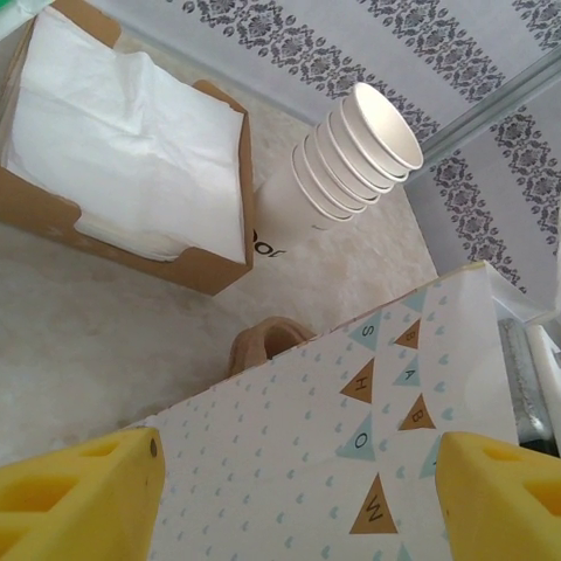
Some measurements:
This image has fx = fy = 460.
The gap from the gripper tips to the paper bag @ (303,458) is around 72 mm.
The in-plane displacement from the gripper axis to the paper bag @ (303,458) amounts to 1 mm to the right and 53 mm down.
